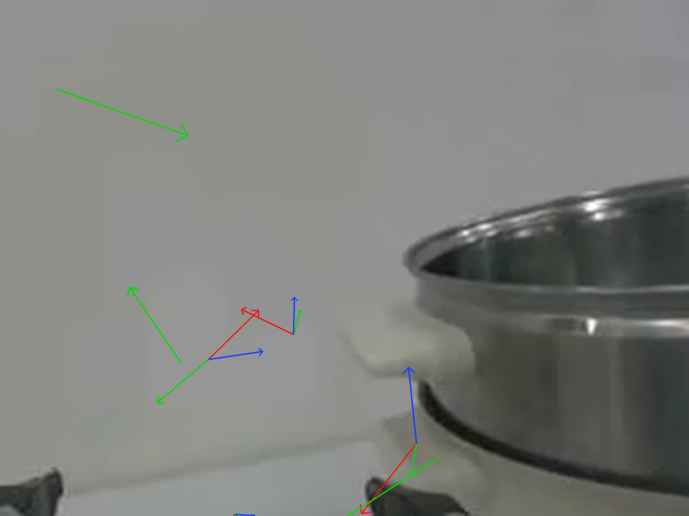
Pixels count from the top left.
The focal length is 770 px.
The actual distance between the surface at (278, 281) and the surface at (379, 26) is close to 23.5 cm.
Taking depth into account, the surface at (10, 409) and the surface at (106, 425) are 9.1 cm apart.
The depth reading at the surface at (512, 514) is 36.0 cm.
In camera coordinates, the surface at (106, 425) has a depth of 68.8 cm.
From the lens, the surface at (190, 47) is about 65.6 cm away.
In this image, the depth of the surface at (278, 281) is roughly 70.1 cm.
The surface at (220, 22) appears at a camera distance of 65.9 cm.
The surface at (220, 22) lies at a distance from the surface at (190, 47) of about 3.3 cm.
